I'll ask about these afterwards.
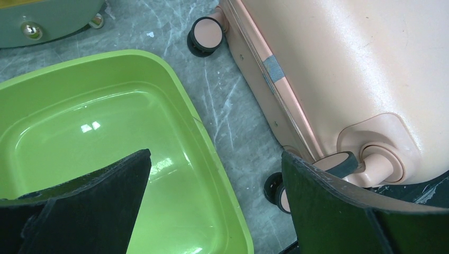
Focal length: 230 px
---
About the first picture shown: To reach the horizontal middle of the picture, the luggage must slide left.
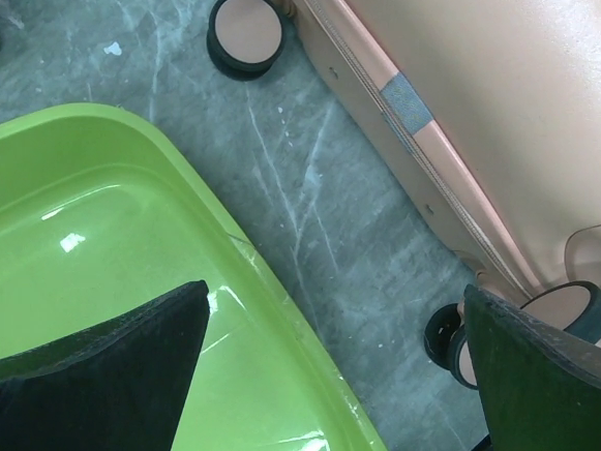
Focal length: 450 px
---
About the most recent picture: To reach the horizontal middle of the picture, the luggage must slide left.
